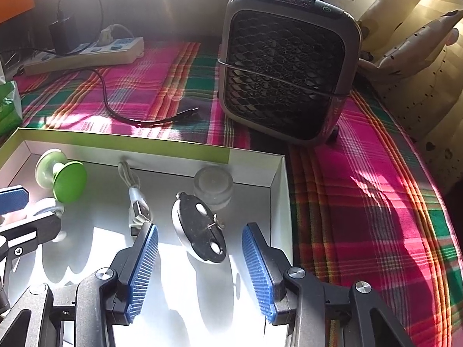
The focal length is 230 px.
From one end to the other, the black oval disc is roughly 4.6 cm.
The distance between the lens and the black oval disc is 12.2 cm.
